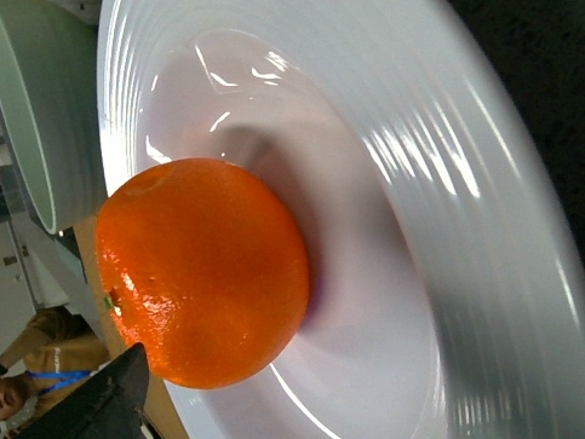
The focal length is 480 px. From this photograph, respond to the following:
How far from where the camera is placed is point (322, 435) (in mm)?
164

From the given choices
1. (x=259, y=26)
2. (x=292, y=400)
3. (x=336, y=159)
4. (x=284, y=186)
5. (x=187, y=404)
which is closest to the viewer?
(x=259, y=26)

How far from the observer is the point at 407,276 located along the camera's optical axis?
11.9cm

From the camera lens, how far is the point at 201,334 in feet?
0.42

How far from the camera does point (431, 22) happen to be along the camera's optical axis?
0.203 ft

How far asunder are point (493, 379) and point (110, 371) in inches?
2.57

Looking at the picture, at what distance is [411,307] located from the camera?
4.71 inches

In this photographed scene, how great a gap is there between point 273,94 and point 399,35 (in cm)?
7.4

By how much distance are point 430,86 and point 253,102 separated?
0.09 metres

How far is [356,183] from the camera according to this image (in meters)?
0.13

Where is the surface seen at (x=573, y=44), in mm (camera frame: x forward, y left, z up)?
(81, -46, 29)

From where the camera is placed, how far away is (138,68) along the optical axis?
0.536ft

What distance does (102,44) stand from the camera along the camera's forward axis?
0.17 meters

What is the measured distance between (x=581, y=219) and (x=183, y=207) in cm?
9.6

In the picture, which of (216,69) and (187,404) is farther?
(187,404)

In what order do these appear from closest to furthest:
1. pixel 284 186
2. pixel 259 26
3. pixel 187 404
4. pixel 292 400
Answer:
pixel 259 26 → pixel 284 186 → pixel 292 400 → pixel 187 404

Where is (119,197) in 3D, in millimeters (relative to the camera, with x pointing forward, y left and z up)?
(144, 51, 6)

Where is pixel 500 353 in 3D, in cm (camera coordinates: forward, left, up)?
(6.7, -3.0, -1.9)

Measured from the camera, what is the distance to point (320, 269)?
15.0cm

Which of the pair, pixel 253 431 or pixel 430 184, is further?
pixel 253 431

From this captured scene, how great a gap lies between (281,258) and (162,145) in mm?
76

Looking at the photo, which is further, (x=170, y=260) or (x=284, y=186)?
(x=284, y=186)
